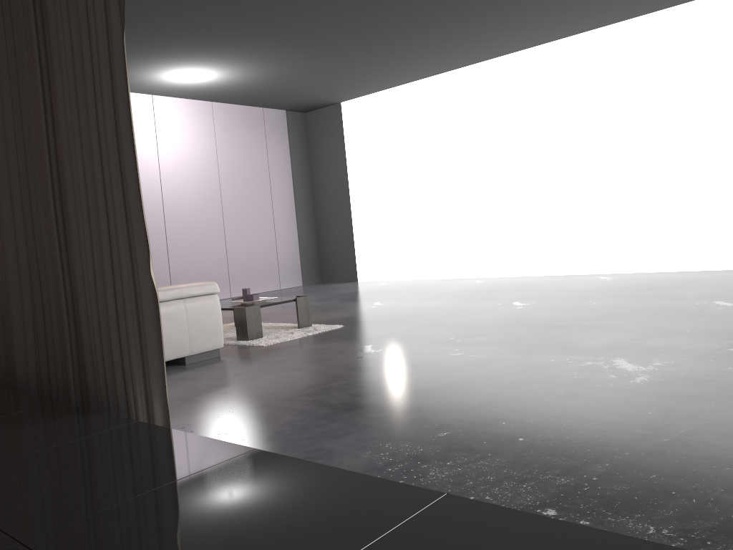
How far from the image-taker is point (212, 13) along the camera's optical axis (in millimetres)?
6058

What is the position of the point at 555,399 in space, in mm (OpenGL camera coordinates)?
(787, -649, -2646)

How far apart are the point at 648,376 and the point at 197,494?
2.32 metres

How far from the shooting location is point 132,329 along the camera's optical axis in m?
2.05

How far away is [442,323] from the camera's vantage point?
5.06 meters

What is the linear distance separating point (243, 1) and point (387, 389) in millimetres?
4199

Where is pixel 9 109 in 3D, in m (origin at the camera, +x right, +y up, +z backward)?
(-1.47, 0.55, -2.62)

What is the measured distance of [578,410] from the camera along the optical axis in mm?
2460

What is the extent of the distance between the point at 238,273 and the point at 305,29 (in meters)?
4.31

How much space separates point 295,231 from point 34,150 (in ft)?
27.2

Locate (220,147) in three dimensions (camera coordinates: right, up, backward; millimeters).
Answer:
(-2230, 1477, -9708)

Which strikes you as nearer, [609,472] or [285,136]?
[609,472]

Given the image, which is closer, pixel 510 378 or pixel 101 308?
pixel 101 308

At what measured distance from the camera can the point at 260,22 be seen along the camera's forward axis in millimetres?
6416

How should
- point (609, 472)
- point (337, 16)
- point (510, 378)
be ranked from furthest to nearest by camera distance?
point (337, 16), point (510, 378), point (609, 472)

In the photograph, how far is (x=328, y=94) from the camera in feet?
32.5

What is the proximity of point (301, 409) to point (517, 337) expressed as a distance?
5.90 ft

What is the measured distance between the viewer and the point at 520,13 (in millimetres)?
6912

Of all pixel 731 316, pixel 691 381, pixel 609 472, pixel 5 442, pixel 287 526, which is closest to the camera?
pixel 287 526

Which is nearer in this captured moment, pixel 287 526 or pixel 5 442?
pixel 287 526

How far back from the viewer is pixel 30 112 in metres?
2.47

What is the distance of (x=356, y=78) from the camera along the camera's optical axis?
29.7 ft

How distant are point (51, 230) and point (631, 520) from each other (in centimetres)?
213
